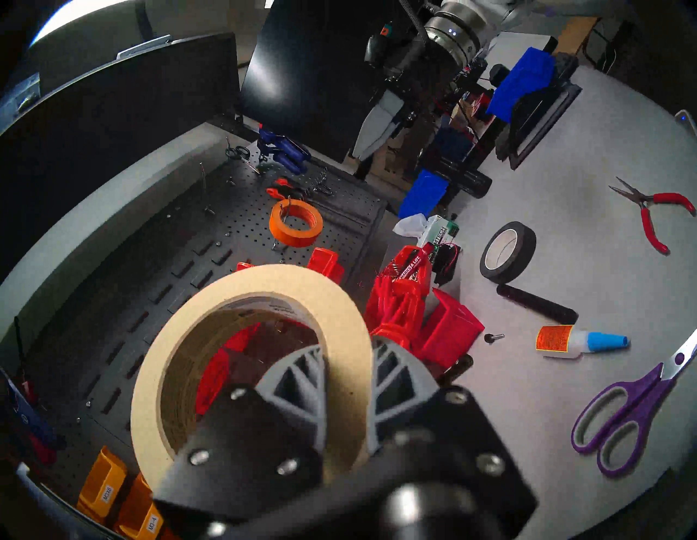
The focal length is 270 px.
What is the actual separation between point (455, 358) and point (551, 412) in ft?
0.674

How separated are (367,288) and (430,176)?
1.201 ft

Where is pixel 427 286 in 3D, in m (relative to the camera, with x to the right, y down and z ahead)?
(0.160, 0.031, 0.522)

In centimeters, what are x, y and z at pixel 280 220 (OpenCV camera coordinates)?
(-14.6, -10.9, 56.6)

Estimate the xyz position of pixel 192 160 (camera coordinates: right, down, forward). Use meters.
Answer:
(-0.563, -0.399, 0.890)

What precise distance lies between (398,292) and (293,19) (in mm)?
726

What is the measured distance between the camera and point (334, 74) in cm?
63.2

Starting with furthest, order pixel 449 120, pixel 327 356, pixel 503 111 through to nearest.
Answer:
1. pixel 449 120
2. pixel 503 111
3. pixel 327 356

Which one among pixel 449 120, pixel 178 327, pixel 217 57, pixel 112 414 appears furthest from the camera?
pixel 449 120

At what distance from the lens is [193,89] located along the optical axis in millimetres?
690

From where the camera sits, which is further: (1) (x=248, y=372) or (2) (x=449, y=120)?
(2) (x=449, y=120)

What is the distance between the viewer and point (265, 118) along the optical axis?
713 millimetres

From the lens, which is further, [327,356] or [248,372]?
[248,372]

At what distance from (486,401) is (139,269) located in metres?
0.687

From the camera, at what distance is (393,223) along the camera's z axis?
0.925m

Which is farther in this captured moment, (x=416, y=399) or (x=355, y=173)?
(x=355, y=173)

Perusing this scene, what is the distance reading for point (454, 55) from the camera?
0.274 m

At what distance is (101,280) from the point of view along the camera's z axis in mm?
472

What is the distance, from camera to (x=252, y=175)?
786 mm

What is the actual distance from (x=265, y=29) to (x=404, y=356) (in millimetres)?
855

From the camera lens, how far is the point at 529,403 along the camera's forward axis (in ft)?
0.891

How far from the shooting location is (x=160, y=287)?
51.4 cm

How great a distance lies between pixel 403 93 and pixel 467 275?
41.7 cm
